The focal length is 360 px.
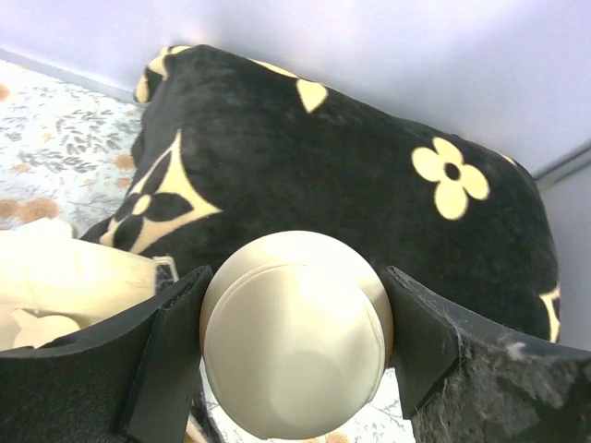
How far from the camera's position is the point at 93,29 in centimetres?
53.4

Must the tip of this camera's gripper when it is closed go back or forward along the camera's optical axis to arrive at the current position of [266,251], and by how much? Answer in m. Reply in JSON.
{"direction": "back", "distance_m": 0.032}

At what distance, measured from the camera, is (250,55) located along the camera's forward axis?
1.751 feet

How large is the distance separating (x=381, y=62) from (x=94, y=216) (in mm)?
473

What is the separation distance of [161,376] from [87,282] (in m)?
0.224

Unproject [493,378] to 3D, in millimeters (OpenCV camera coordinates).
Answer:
(33, 26, 61)

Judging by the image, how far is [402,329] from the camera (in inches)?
4.49

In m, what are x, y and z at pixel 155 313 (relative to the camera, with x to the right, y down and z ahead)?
(-0.037, 0.022, 0.092)

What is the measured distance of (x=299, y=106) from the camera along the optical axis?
406mm

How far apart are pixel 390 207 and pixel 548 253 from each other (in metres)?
0.244

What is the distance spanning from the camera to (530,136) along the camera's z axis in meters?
0.593

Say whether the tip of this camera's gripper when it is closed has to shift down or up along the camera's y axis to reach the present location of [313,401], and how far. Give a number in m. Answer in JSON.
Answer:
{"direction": "down", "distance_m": 0.032}

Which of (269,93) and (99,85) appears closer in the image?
(269,93)

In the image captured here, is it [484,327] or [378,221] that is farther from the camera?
[378,221]

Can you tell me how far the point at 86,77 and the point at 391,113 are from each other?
52.0 centimetres

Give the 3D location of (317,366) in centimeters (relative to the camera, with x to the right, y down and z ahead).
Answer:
(0.5, 4.1, 10.4)

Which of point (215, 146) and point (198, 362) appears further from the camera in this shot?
point (215, 146)

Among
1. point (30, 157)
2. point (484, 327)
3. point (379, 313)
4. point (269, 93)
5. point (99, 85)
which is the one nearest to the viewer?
point (484, 327)

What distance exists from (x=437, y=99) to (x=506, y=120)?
123 millimetres

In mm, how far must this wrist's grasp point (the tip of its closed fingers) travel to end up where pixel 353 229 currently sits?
235

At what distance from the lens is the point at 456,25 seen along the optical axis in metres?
0.455

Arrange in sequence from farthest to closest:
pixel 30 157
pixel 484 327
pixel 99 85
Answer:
pixel 99 85
pixel 30 157
pixel 484 327

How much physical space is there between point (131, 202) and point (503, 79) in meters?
0.521

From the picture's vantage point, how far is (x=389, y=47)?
49.3 cm

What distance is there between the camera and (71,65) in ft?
1.965

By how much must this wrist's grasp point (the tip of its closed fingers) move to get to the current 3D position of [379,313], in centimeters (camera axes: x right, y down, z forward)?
(2.7, 1.0, -3.3)

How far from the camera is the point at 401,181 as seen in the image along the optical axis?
0.401 m
